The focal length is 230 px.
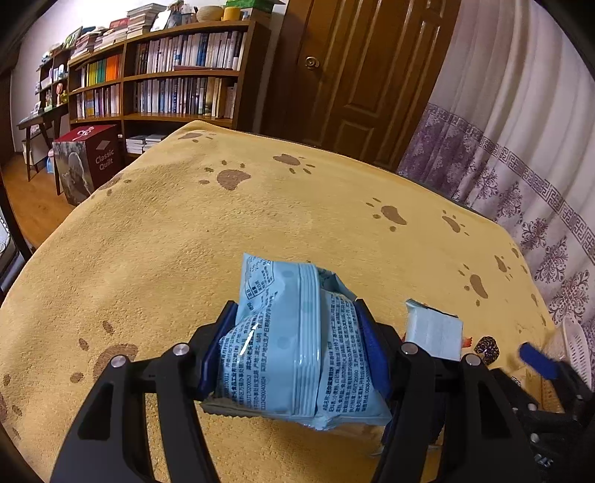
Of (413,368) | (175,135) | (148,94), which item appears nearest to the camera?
(413,368)

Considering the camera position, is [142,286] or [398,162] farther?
[398,162]

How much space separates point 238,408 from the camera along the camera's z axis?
0.219 feet

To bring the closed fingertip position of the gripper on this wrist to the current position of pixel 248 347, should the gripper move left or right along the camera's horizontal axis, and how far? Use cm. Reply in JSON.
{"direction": "left", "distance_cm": 1.7}

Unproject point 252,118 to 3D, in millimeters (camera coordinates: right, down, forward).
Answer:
(-236, -691, 1100)

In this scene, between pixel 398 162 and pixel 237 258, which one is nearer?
pixel 237 258

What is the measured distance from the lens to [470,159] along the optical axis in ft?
2.15

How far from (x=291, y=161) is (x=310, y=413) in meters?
0.33

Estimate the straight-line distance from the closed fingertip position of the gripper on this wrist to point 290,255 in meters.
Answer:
0.08

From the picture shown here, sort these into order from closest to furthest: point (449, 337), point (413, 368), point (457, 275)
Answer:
point (413, 368) → point (449, 337) → point (457, 275)

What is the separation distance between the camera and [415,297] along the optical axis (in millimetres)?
208

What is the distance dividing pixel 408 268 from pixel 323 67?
1.13m

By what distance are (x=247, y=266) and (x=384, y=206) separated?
0.26m

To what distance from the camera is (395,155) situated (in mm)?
1132

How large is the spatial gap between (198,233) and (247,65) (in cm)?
97.5

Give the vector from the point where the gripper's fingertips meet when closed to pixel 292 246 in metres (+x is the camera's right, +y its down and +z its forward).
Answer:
(-0.003, -0.034, 0.086)

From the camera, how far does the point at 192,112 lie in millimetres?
980

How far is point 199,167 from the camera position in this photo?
0.26 m

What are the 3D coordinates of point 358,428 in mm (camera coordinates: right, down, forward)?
(42, 121, 111)

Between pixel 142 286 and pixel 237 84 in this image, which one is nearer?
pixel 142 286

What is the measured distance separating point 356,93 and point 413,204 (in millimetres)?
944

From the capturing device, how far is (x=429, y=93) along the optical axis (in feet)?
2.78

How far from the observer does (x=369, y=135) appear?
1.09m

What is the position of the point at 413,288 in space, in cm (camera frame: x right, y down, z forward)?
(12.5, 4.6, 21.7)

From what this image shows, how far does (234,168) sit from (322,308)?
9.45 inches

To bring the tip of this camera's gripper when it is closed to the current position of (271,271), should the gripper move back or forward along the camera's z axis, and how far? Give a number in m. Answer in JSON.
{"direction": "back", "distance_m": 0.026}

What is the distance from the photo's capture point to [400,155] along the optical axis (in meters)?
1.12
